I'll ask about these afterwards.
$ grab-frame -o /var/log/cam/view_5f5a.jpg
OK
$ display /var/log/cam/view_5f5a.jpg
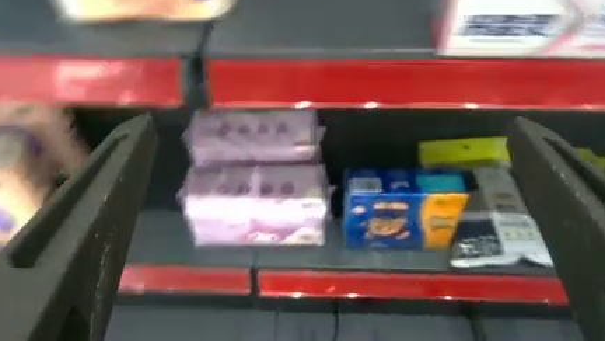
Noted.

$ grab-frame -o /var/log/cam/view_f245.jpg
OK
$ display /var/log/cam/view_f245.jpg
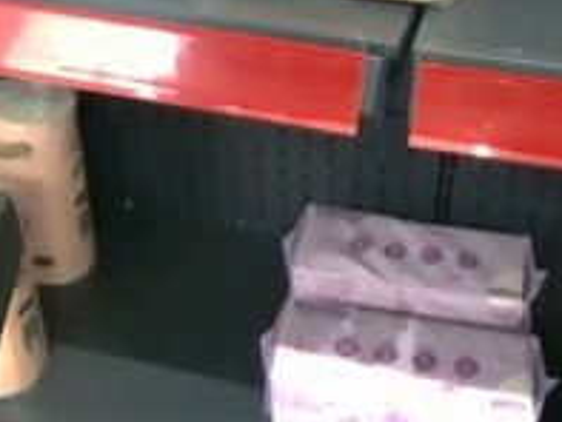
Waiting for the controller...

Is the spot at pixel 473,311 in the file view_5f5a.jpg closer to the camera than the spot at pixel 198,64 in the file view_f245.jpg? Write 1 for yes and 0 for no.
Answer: 0
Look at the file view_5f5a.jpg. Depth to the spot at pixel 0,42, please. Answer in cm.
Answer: approx. 37.7 cm
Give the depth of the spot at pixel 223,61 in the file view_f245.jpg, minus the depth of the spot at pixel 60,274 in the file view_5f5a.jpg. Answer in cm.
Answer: 39.0 cm
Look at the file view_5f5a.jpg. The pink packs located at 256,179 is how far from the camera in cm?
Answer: approx. 66.3 cm
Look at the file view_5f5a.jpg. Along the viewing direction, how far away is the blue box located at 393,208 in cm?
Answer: approx. 61.9 cm
